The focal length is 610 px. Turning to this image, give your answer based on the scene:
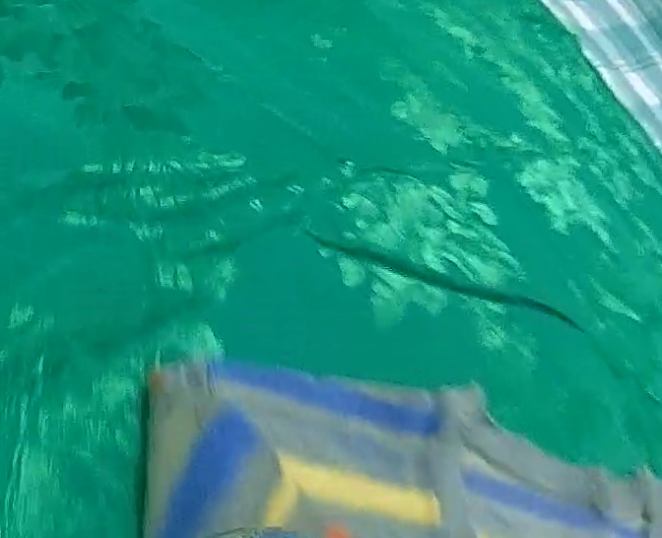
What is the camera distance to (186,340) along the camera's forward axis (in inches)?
6.62

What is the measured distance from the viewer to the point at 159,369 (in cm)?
15.8

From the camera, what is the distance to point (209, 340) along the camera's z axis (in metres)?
0.17

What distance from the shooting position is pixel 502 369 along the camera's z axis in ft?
0.81

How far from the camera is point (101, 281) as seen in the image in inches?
6.43

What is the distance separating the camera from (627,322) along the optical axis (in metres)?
0.36

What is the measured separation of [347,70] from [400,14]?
0.14 m

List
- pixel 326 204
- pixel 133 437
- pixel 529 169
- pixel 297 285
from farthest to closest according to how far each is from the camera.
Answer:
pixel 529 169, pixel 326 204, pixel 297 285, pixel 133 437

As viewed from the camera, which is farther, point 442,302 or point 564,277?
point 564,277

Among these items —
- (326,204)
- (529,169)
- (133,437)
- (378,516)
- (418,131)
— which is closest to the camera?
(133,437)

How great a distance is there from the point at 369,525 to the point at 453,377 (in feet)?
0.25

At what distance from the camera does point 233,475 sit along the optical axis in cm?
14.9

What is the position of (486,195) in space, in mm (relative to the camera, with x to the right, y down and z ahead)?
(84, -42, 324)

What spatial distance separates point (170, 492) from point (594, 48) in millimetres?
1029

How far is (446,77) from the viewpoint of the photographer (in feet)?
1.28

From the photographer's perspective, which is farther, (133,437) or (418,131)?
(418,131)

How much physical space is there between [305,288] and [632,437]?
210mm

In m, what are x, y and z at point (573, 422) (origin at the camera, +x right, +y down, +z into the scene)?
(0.114, 0.065, 0.262)

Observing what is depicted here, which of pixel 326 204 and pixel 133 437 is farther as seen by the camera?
pixel 326 204

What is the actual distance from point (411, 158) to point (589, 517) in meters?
0.18

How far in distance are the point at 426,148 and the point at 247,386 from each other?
7.41 inches

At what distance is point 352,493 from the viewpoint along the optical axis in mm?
169

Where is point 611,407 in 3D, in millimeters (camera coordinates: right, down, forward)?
(150, 65, 293)
